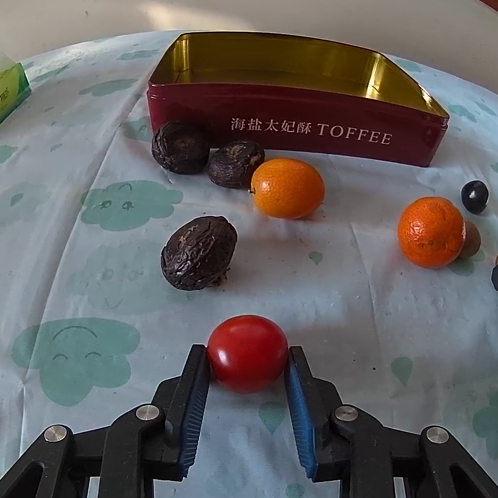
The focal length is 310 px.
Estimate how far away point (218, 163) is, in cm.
17.8
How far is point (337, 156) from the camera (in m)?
0.217
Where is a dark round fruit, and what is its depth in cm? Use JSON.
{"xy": [181, 147], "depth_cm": 18.0}
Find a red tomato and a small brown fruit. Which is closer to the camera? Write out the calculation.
Red tomato: pixel (247, 346), depth ≈ 10.6 cm
Small brown fruit: pixel (231, 168), depth ≈ 17.4 cm
Depths: 10.6 < 17.4
Closer: red tomato
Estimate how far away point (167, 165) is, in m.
0.182
